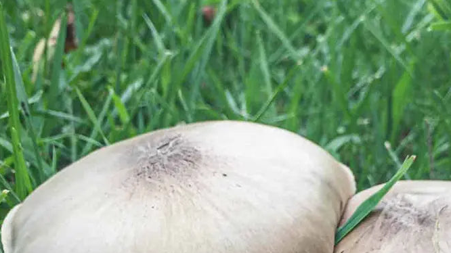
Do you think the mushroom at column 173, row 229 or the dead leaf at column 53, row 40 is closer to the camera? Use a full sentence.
Weighing the mushroom at column 173, row 229 against the dead leaf at column 53, row 40 for camera distance, the nearer is the mushroom.
